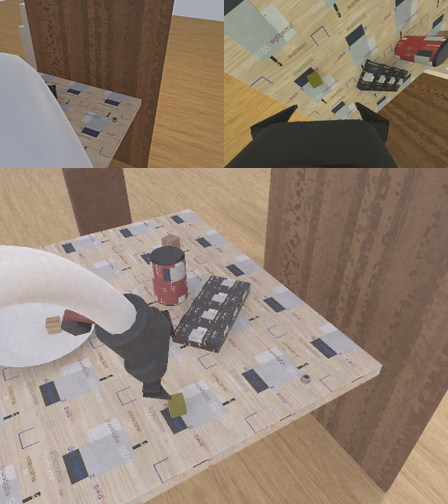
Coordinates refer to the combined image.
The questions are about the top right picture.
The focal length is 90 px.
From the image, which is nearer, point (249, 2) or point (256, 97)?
point (249, 2)

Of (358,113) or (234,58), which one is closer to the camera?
(234,58)

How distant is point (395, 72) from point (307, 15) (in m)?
0.32

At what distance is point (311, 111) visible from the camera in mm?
268

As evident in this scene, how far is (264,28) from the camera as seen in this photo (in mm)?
147

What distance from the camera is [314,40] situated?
0.19m

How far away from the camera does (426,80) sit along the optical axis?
27.76 inches

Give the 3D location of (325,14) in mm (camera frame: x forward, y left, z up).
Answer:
(173, 20, 137)

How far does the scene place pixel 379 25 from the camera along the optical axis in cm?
23.2

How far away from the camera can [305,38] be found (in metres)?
0.18

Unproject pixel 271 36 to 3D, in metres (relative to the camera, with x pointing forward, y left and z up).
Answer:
(0.155, 0.114, 0.085)

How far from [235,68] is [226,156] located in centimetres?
179.9

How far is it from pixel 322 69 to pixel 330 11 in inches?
4.74

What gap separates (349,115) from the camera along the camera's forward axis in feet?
1.18

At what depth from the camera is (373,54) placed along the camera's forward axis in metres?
0.27

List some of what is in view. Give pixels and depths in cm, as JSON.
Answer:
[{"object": "box", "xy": [380, 77], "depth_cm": 29.0}, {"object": "can", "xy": [423, 49], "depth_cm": 22.6}, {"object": "cube", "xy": [314, 79], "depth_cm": 19.8}]

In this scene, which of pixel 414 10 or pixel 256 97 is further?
pixel 256 97

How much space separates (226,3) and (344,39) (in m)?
0.19
